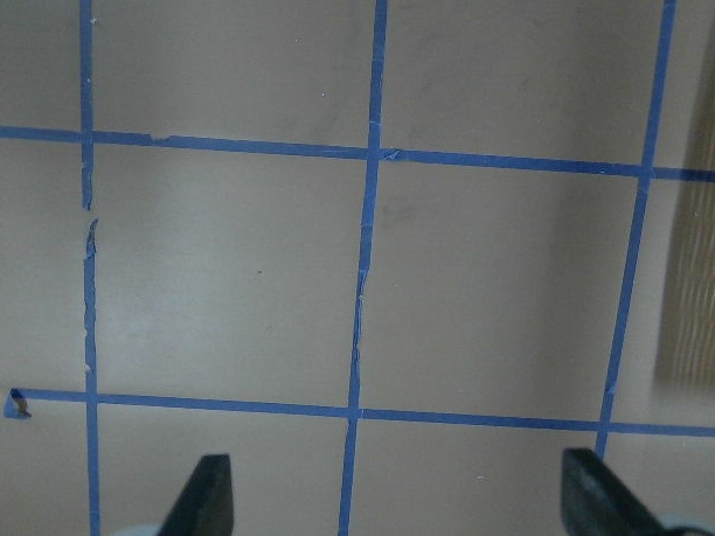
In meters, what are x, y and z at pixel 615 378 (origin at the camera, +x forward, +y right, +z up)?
(0.510, 0.241, -0.104)

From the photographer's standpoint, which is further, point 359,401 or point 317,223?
point 359,401

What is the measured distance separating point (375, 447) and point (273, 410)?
10.4 cm

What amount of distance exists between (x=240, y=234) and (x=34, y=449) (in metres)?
0.292

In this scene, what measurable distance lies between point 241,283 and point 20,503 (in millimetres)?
317

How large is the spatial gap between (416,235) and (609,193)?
0.564ft

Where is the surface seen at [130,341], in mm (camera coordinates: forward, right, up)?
(497, -209, -68)

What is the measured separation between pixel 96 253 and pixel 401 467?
34.5 centimetres

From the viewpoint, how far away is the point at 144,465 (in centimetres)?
52.1

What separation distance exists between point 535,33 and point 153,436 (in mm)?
497

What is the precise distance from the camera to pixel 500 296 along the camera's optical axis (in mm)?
494

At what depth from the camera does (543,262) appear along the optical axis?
1.602ft

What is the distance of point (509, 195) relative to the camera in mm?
476

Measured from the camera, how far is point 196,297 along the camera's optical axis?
0.490 metres

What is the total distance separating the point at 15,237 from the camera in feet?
1.567

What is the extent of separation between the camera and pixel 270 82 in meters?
0.456

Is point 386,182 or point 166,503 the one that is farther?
point 166,503

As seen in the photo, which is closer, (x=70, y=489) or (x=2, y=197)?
(x=2, y=197)

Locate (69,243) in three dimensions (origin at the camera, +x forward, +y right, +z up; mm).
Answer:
(479, -255, 22)

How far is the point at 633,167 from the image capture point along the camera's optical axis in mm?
473

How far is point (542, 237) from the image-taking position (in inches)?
19.05
